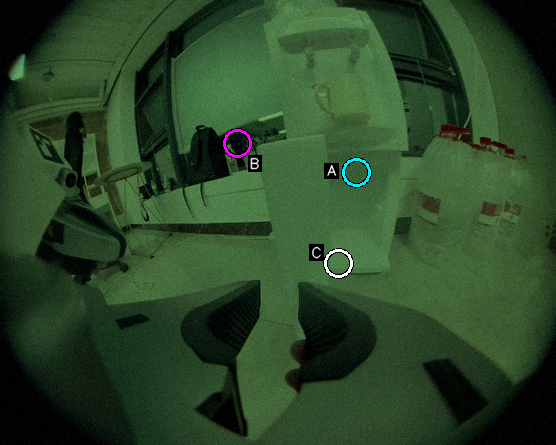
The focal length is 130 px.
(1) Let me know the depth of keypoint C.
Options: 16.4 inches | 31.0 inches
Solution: 16.4 inches
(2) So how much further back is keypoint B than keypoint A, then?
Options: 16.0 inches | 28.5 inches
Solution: 28.5 inches
